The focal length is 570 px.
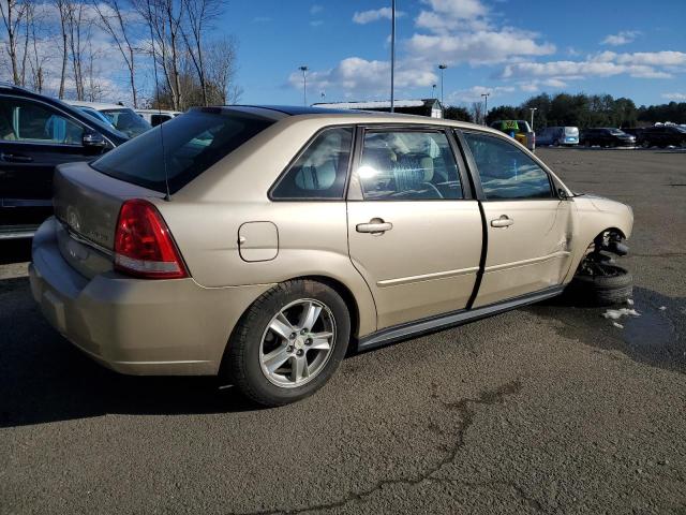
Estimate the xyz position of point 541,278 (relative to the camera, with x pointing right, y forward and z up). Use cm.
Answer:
(151, 432, -16)

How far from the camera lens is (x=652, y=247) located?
740cm

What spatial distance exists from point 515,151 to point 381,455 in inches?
100

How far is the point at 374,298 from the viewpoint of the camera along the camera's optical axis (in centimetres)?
326

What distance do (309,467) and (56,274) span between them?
1.65m

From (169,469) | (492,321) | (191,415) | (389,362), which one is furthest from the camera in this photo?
(492,321)

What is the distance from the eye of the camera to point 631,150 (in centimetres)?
3922

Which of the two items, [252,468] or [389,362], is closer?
[252,468]

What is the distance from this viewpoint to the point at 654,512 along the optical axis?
7.74ft

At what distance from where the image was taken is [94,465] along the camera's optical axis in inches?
100

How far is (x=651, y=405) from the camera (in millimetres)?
3248

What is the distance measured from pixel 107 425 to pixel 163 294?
32.2 inches

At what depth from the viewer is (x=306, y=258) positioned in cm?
289

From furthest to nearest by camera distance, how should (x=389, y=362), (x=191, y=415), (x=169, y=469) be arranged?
1. (x=389, y=362)
2. (x=191, y=415)
3. (x=169, y=469)

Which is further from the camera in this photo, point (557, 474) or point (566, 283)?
point (566, 283)

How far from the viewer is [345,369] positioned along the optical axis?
3.61m

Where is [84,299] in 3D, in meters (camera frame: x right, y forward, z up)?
(-1.21, 2.66, -0.20)

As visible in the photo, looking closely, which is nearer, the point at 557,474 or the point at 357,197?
the point at 557,474

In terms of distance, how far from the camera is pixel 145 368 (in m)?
2.70

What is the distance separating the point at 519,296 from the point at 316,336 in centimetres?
183

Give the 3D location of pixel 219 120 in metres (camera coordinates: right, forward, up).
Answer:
(-0.74, 3.39, 0.82)

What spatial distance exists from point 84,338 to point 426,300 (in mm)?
1945

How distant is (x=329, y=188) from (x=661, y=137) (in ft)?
155
